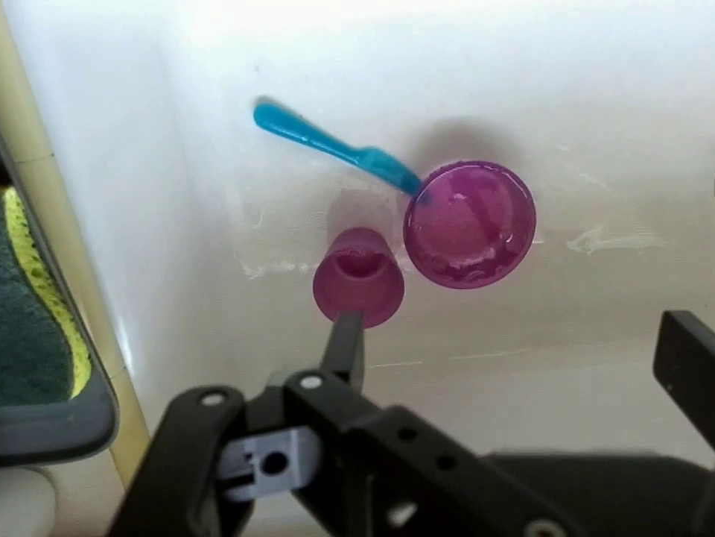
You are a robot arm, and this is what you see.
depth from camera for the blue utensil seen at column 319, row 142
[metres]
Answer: The blue utensil seen at column 319, row 142 sits about 0.486 metres away.
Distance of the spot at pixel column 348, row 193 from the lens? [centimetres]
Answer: I'd estimate 50.9 centimetres.
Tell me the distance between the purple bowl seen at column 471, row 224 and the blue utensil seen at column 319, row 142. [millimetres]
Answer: About 159 millimetres apart.
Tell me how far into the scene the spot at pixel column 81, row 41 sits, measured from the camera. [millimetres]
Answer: About 349 millimetres.
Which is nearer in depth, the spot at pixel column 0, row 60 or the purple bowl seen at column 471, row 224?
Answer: I'd say the spot at pixel column 0, row 60.
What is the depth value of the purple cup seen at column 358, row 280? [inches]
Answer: The depth is 20.4 inches.
